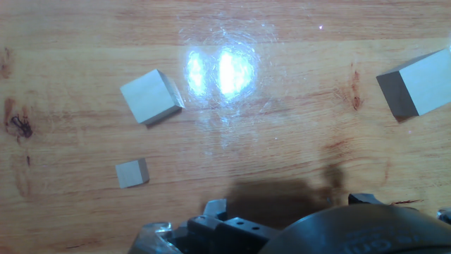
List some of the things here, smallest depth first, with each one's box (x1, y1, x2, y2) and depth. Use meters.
1. white cube block: [377, 48, 451, 116], 0.364 m
2. white cube block: [121, 69, 183, 124], 0.378 m
3. white cube block: [116, 158, 149, 188], 0.398 m

